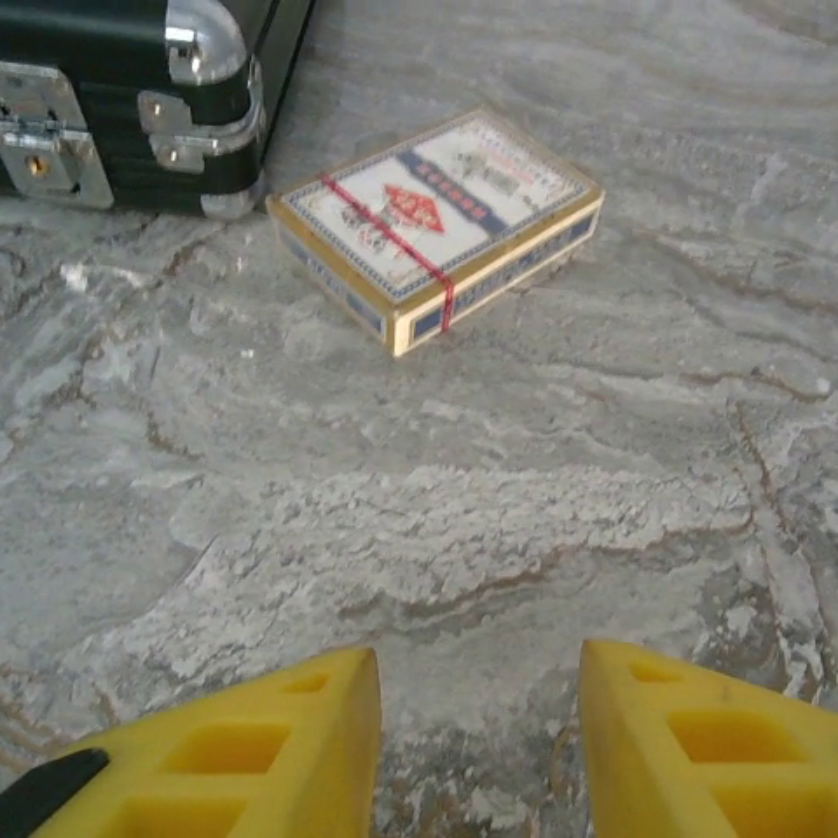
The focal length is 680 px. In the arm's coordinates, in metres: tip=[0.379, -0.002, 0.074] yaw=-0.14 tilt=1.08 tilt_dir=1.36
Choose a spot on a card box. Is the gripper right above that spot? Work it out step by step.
Card box: pixel (437, 219)
Where the gripper would land: (447, 756)
Error right in the picture ≈ -0.007 m
Error up in the picture ≈ 0.139 m
Picture right, in the arm's axes = (cos(yaw), sin(yaw)) = (cos(-0.14), sin(-0.14)) = (0.990, -0.140)
Picture up, in the arm's axes = (-sin(yaw), cos(yaw)) = (0.140, 0.990)
Move = error right × picture right + error up × picture up = -0.007 × (0.990, -0.140) + 0.139 × (0.140, 0.990) = (0.013, 0.139) m
New position = tip + move = (0.379, -0.002) + (0.013, 0.139) = (0.392, 0.137) m
Distance to move = √(0.013² + 0.139²) = 0.140 m
Lined up (within 0.02 m)? 0.140 ≥ 0.02, so no
